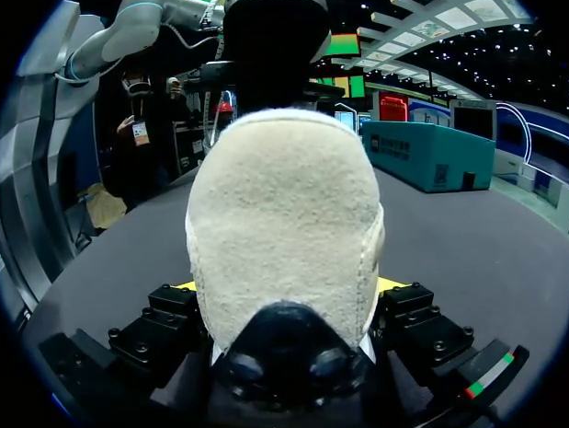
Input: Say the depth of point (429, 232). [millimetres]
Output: 198 millimetres
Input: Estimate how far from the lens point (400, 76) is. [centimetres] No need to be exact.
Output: 474 centimetres
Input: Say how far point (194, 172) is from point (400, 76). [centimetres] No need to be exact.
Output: 768 centimetres
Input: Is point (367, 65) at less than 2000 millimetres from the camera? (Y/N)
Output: N
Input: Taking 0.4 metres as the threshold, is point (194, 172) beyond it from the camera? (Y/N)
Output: Y
